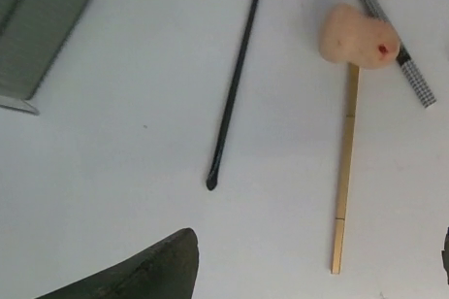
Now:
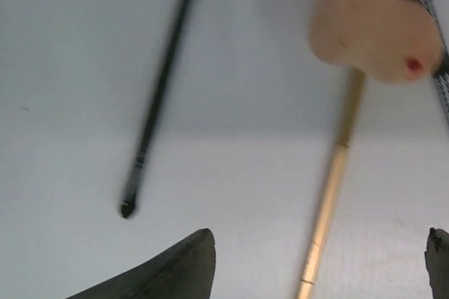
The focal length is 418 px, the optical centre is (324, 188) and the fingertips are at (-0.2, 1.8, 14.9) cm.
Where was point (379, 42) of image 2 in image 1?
[360, 38]
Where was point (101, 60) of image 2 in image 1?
[193, 89]
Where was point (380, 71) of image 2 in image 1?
[364, 59]
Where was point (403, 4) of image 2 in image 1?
[371, 19]
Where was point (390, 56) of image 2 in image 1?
[368, 47]
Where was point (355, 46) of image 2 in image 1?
[346, 42]
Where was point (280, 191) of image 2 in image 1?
[314, 158]
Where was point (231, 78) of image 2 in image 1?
[275, 87]
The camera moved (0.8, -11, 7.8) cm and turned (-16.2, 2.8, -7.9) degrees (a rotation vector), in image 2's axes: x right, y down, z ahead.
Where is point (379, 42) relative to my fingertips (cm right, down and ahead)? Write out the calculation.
In image 1: (360, 38)
Lens distortion: small
With the camera's turn undone = (360, 38) rotated by (16.2, -2.8, 7.9) degrees = (376, -107)
Shift in y = -107 - 42 = -149 px
Pixels from centre = -107 - 188 = -295 px
Depth = (focal length * move down - pixels from centre * move ahead) / shift = (418 * (-11) - (-295) * 7.8) / (-149) = (-4598 - (-2301)) / (-149) = -2297 / (-149) = 15.4 cm
Right of the camera = (x - centre x) * depth / focal length = (379 - 324) * 15.4 / 418 = 2.0 cm
Down from the camera = (y - centre y) * depth / focal length = (42 - 188) * 15.4 / 418 = -5.4 cm
Offset = (right, down, depth) - fingertips = (2.0, -5.4, 15.4) - (-0.2, 1.8, 14.9) = (2.2, -7.2, 0.5) cm
Is that point where the fingertips would close? no
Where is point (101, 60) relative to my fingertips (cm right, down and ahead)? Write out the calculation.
In image 1: (193, 89)
Lens distortion: small
With the camera's turn undone = (193, 89) rotated by (16.2, -2.8, 7.9) degrees = (178, -74)
Shift in y = -74 - 60 = -134 px
Pixels from centre = -74 - 188 = -262 px
Depth = (focal length * move down - pixels from centre * move ahead) / shift = (418 * (-11) - (-262) * 7.8) / (-134) = (-4598 - (-2043.6)) / (-134) = -2554.4 / (-134) = 19.1 cm
Right of the camera = (x - centre x) * depth / focal length = (101 - 324) * 19.1 / 418 = -10.2 cm
Down from the camera = (y - centre y) * depth / focal length = (60 - 188) * 19.1 / 418 = -5.8 cm
Offset = (right, down, depth) - fingertips = (-10.2, -5.8, 19.1) - (-0.2, 1.8, 14.9) = (-10.0, -7.6, 4.2) cm
Is that point where the fingertips would close? no
